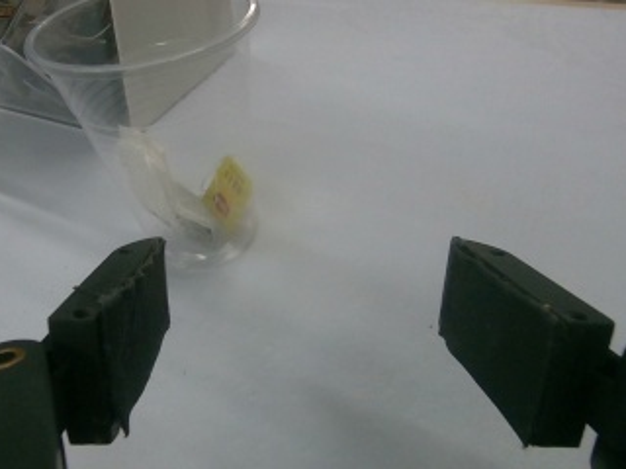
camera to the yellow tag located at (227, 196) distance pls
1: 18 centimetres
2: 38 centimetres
1

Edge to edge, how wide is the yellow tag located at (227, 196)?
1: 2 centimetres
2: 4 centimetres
1

